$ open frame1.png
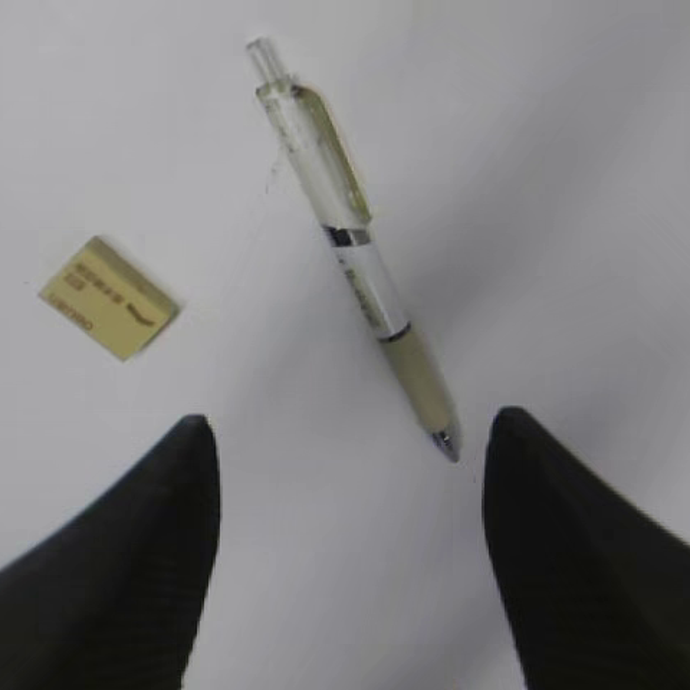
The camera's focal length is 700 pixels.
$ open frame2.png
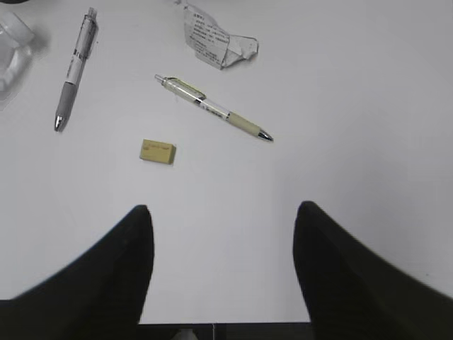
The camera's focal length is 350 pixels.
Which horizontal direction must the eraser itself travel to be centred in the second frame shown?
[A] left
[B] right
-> [B]
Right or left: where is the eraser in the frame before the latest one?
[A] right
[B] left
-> [B]
